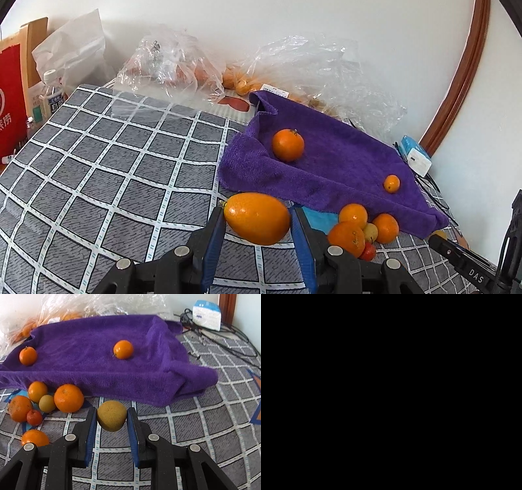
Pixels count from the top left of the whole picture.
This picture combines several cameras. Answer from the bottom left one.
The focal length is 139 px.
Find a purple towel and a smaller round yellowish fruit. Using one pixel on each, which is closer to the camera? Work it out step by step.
Purple towel: at (100, 360), depth ≈ 23.9 cm
Smaller round yellowish fruit: at (111, 415), depth ≈ 10.7 cm
Compare the depths: 10.7 < 23.9
Closer: smaller round yellowish fruit
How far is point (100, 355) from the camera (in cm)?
25.0
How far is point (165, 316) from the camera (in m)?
0.345
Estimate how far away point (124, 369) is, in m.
0.213
